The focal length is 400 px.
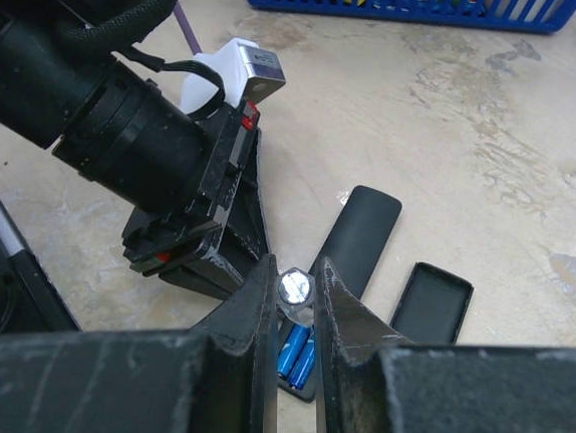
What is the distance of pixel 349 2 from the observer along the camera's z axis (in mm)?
405

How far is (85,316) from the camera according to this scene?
266 millimetres

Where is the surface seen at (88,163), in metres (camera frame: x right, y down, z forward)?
(-0.093, -0.025, 0.186)

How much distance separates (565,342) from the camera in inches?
9.30

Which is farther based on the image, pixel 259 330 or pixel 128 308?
pixel 128 308

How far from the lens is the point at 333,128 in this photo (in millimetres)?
340

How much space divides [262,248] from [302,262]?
4.0cm

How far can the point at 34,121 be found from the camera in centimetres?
16.8

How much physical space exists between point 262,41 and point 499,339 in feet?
1.133

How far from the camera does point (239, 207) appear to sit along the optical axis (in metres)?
0.239

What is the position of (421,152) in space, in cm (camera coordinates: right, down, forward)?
(11.0, -5.3, 32.0)

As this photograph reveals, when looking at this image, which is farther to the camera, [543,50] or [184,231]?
[543,50]

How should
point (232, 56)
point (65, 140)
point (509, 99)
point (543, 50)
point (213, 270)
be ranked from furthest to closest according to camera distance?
point (543, 50), point (509, 99), point (232, 56), point (213, 270), point (65, 140)

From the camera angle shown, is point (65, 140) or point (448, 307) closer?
point (65, 140)

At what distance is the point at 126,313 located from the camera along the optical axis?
0.265m

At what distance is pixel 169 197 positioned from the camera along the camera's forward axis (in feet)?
0.661

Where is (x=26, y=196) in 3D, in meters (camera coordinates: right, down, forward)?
(-0.211, -0.016, 0.322)

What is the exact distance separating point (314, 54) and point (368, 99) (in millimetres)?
82

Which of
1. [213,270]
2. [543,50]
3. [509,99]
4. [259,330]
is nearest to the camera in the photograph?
[259,330]

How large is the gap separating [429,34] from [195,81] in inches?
10.42

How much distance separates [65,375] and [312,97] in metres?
0.351

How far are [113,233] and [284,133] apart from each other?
6.23 inches

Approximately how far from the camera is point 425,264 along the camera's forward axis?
0.847ft
